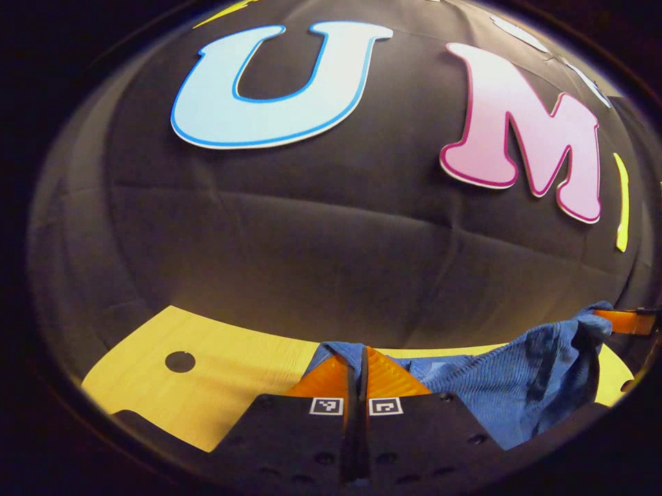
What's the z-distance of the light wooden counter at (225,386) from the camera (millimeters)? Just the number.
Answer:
226
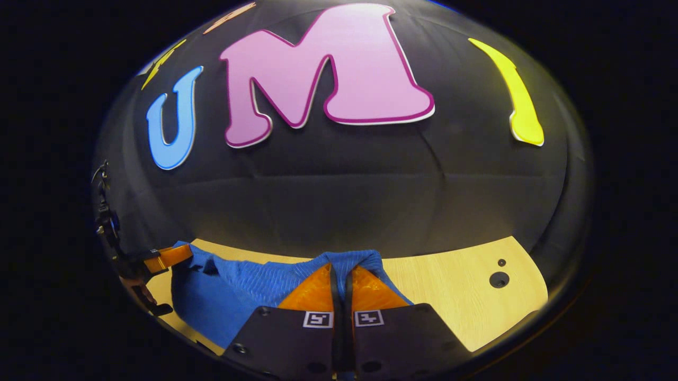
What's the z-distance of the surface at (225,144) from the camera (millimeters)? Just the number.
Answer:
257
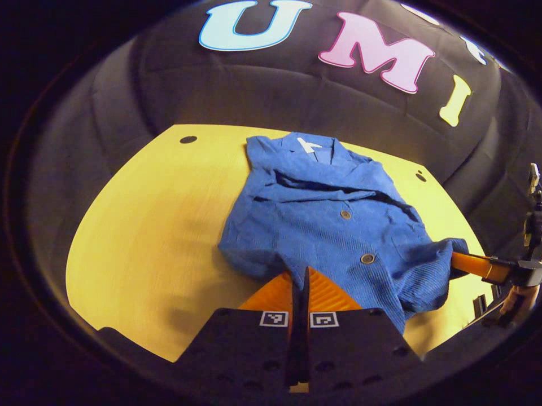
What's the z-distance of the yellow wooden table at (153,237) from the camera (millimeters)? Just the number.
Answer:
262
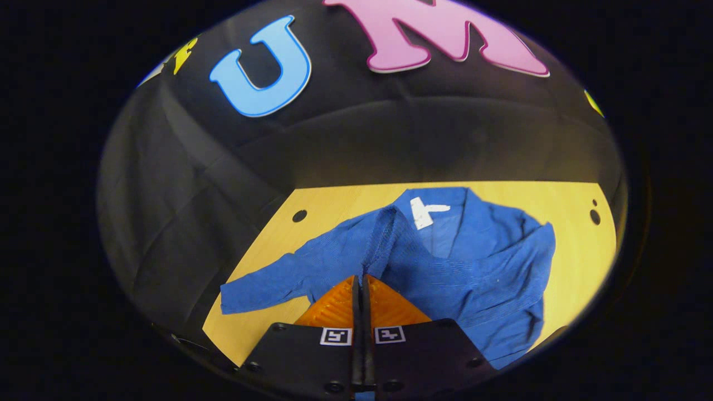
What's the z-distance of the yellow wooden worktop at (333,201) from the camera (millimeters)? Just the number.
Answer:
503
